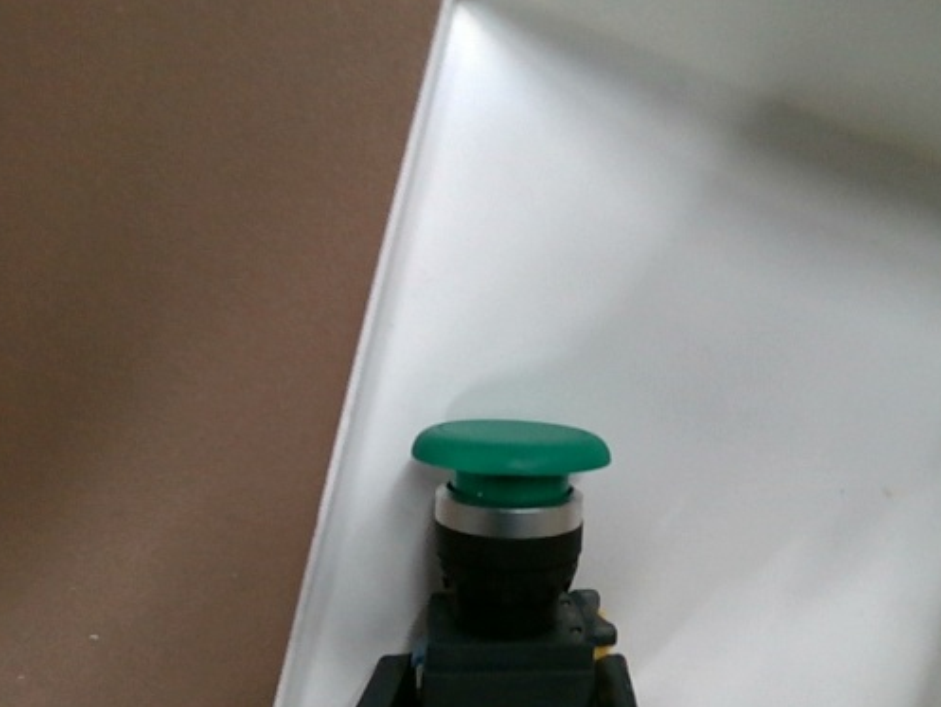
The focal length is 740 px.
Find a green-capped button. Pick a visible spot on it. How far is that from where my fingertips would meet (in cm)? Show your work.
Where the fingertips would meet: pixel (501, 692), depth ≈ 16.4 cm
Green-capped button: pixel (504, 461), depth ≈ 14.5 cm
Forward = object depth − fingertip depth = 14.5 − 16.4 = -1.9 cm
Right of the fingertips ≈ 0.2 cm
Down from the fingertips ≈ -5.3 cm
Straight-line distance = √(forward² + right² + down²) = √((-1.9)² + 0.2² + (-5.3)²) = 5.6 cm
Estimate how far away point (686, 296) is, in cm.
22.4
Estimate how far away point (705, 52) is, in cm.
20.9
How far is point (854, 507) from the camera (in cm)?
23.3
